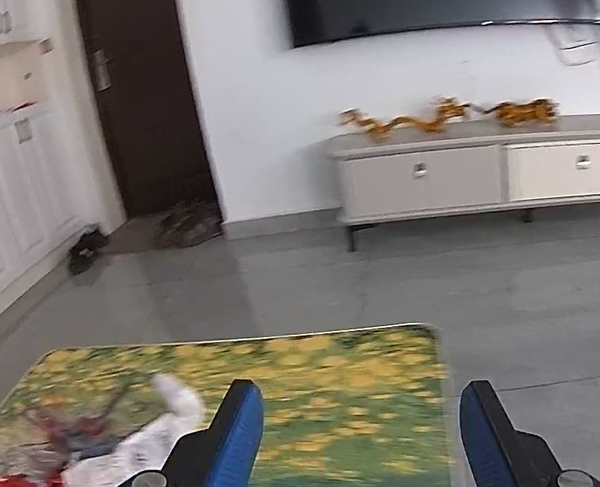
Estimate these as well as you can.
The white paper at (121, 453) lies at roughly 14 inches from the camera.
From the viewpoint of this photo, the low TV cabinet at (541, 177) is 63 inches away.
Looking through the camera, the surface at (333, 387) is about 19 inches away.
